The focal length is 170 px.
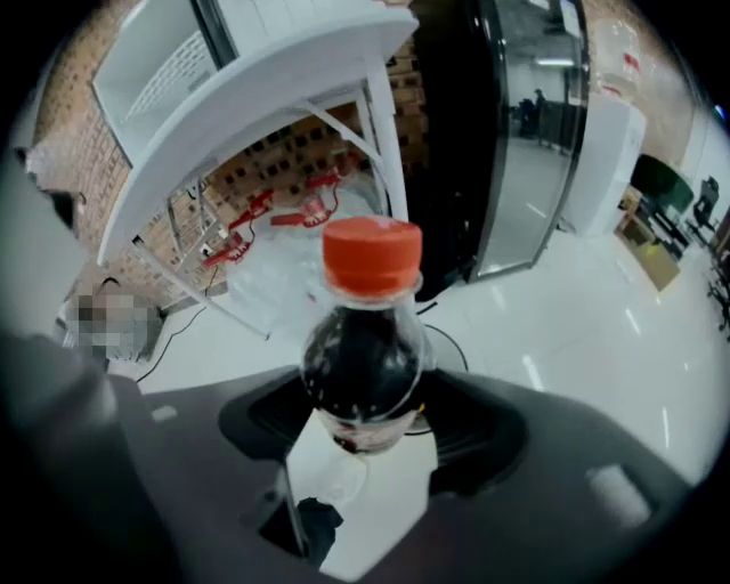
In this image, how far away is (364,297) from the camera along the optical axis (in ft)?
0.20

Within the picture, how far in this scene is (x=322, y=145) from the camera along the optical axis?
0.56m

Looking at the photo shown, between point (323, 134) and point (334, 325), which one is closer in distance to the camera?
point (334, 325)

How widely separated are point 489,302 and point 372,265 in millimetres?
743

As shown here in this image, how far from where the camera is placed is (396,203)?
0.32 meters

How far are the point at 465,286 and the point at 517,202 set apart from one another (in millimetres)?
387

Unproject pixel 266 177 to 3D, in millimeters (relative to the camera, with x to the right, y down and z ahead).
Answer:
(-448, -487, 623)

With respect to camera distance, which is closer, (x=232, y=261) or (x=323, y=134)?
(x=232, y=261)

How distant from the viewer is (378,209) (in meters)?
0.64

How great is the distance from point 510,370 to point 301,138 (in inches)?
45.26

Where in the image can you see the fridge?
(154, 64)

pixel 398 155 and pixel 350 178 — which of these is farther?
pixel 350 178

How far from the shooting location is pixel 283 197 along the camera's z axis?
707 millimetres

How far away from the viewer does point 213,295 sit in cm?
121.0

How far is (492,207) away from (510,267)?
35.4 centimetres

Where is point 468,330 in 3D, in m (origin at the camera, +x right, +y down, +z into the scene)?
(0.378, 0.163, 0.582)

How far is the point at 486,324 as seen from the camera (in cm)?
57.0

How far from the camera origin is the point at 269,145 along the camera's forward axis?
20.60 inches
